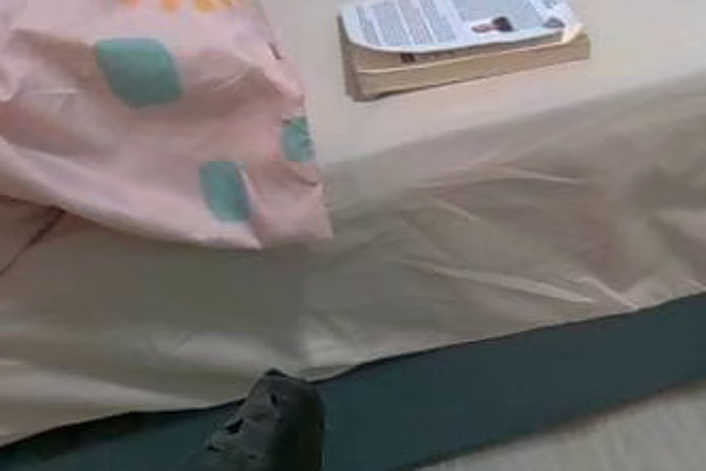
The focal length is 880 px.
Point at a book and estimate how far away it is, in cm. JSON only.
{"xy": [514, 22], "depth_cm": 73.4}
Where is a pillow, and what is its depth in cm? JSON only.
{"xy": [28, 24], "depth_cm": 55.5}
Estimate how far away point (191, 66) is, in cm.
58.3
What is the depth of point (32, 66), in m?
0.55
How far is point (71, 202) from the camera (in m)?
0.58
